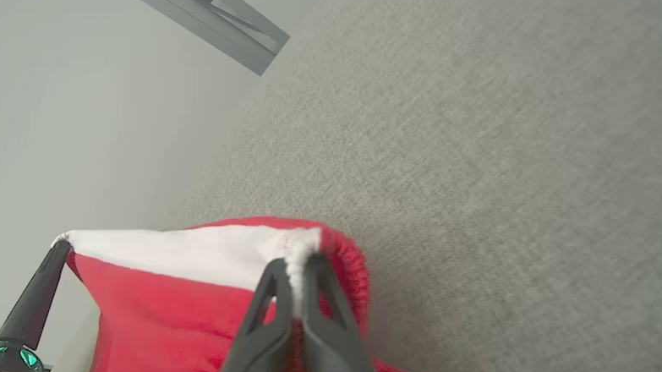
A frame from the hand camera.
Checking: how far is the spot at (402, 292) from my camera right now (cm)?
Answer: 14.7 centimeters
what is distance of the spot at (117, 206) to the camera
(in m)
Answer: 0.683 meters
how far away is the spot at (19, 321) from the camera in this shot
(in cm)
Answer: 26.3 centimeters
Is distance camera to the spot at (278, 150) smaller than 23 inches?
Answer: yes
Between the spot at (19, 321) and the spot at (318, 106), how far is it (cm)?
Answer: 25.0 centimeters
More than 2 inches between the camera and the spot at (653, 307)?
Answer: yes
